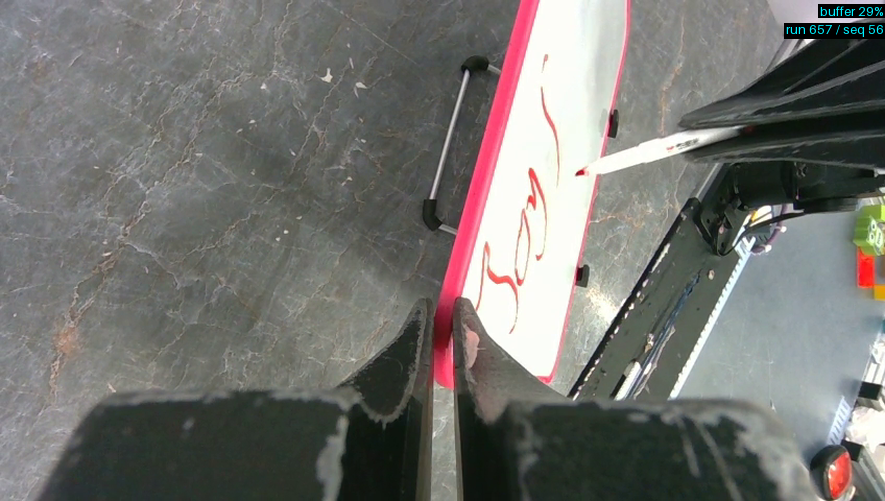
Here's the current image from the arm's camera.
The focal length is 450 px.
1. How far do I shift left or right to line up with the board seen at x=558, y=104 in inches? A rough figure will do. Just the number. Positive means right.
2
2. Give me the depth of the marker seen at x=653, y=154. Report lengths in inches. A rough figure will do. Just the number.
8
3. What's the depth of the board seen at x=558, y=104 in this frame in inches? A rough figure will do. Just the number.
9
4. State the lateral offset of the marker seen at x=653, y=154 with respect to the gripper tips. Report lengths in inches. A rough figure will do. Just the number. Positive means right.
4
